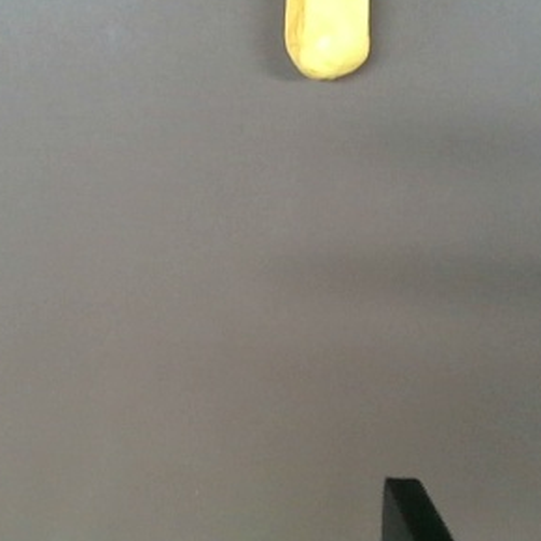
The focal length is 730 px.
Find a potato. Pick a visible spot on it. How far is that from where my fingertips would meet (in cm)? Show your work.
Where the fingertips would meet: at (171, 525), depth: about 16.4 cm
Potato: at (327, 8), depth: about 46.2 cm
Forward = object depth - fingertip depth = 46.2 - 16.4 = 29.8 cm
Right of the fingertips: about 8.1 cm
Down from the fingertips: about -21.8 cm
Total distance = sqrt(forward^2 + right^2 + down^2) = sqrt(29.8^2 + 8.1^2 + (-21.8)^2) = 37.8 cm
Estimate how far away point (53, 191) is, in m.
0.56
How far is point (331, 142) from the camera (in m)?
0.54
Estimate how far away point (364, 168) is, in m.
0.54
